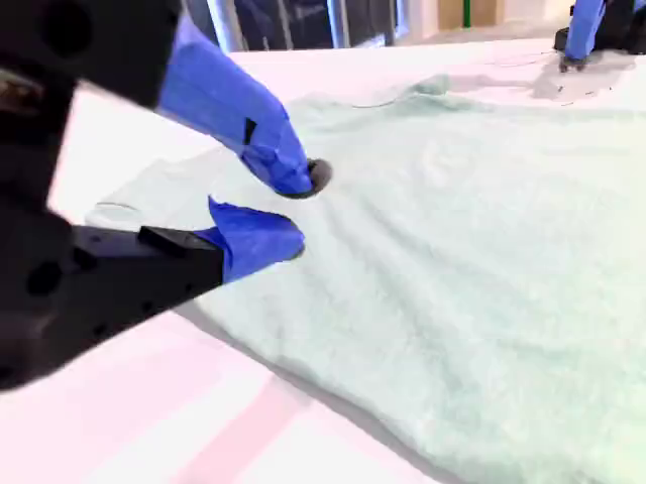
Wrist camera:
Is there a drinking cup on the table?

No, there is no drinking cup in view.

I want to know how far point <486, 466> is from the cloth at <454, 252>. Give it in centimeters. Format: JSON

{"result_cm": 13.5}

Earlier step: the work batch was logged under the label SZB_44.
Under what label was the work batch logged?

SZB_44

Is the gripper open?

Yes, it is.

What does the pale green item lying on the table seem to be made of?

It seems to be made of soft fabric.

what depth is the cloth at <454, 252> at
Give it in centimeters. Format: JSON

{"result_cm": 26.5}

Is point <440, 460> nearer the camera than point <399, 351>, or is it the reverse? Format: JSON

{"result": "point <440, 460>"}

